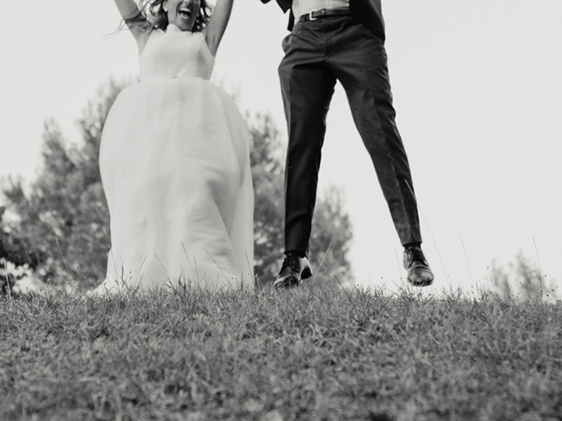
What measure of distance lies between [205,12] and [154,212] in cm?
186

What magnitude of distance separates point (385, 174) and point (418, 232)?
0.46 metres

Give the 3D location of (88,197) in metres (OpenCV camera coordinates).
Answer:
(-5.02, -0.35, 28.00)

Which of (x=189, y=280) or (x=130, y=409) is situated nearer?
(x=130, y=409)

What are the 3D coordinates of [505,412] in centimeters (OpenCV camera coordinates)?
(92, 82, 453)

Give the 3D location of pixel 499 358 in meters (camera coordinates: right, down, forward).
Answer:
(1.06, 0.71, 5.34)

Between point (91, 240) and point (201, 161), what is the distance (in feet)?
65.9

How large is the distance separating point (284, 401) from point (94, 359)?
3.81 ft

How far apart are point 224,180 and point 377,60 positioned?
142 centimetres

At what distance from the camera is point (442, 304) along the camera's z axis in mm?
6558

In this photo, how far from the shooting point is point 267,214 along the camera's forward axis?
27014 millimetres

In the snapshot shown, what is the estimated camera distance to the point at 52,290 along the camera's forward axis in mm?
7857

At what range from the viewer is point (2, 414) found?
15.2ft

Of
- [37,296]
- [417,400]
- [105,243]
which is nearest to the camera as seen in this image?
[417,400]

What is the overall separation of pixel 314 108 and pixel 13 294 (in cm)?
267

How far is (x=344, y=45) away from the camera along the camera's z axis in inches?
299

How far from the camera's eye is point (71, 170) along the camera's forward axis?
95.1ft

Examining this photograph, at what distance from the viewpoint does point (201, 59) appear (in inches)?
329

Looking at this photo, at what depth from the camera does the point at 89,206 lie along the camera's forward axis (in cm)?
2785

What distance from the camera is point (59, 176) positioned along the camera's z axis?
29.1 m

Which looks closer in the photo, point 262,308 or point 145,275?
point 262,308

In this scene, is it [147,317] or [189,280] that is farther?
[189,280]

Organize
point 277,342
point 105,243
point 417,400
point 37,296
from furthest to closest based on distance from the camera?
1. point 105,243
2. point 37,296
3. point 277,342
4. point 417,400
